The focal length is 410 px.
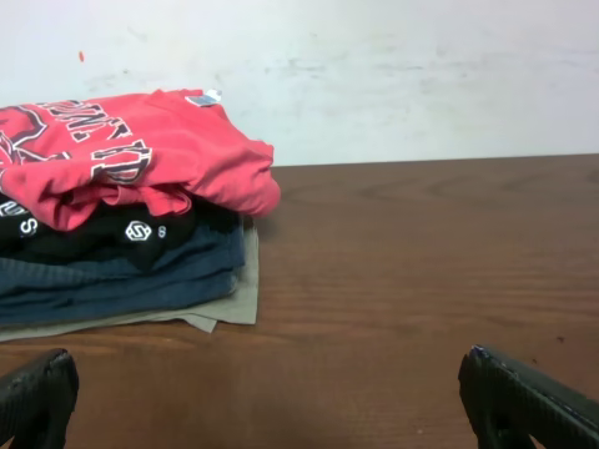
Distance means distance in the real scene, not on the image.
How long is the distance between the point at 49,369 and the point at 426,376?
27.3 centimetres

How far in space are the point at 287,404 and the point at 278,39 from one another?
0.445 metres

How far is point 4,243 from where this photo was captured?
275 mm

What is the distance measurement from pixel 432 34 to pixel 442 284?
0.353 m

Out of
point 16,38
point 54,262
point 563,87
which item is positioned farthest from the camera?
point 563,87

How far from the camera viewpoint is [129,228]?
1.009ft

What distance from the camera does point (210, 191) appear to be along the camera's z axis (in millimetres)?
327

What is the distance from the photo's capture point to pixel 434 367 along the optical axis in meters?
0.305

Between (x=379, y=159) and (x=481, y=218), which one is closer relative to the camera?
(x=481, y=218)

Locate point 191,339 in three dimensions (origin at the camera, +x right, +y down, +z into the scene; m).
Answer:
(-0.086, 0.092, 0.317)

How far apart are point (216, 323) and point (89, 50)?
16.03 inches

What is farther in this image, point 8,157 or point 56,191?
point 8,157

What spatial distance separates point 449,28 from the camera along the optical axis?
549 millimetres

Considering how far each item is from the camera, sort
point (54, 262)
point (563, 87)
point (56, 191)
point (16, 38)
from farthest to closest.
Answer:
point (563, 87) > point (16, 38) > point (54, 262) > point (56, 191)

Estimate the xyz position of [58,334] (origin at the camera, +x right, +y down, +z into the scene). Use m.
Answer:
(-0.196, 0.090, 0.313)

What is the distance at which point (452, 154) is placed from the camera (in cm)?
64.4

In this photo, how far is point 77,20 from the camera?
0.484 m

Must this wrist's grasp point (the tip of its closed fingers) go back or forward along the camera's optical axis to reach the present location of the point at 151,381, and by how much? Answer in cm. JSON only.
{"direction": "forward", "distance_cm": 18.7}

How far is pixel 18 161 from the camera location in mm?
302

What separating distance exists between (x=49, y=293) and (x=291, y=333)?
189 millimetres

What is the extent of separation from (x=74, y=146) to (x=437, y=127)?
497 mm

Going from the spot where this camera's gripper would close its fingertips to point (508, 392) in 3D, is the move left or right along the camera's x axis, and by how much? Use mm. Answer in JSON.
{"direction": "right", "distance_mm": 48}

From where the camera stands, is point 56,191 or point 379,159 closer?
point 56,191

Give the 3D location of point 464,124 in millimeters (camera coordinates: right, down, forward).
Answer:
(245, -150, 621)

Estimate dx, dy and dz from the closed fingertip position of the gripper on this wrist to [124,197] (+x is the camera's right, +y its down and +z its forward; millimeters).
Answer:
(-125, -54, 202)

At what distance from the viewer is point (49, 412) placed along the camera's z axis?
0.079 m

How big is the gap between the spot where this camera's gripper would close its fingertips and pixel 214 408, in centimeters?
20.0
